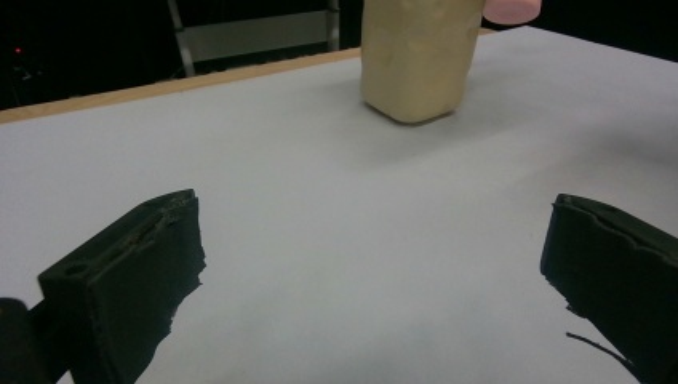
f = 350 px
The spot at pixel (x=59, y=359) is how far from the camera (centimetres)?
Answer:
Approx. 5.7 centimetres.
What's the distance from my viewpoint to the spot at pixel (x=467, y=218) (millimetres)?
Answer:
Approx. 228 millimetres.
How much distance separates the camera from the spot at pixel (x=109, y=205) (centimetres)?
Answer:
Approx. 23.7 centimetres.
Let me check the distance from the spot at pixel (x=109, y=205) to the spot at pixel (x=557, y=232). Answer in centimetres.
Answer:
Approx. 26.1 centimetres.
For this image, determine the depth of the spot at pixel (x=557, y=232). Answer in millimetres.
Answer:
Approx. 83 millimetres.
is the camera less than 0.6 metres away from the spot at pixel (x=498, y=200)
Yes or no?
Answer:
Yes.
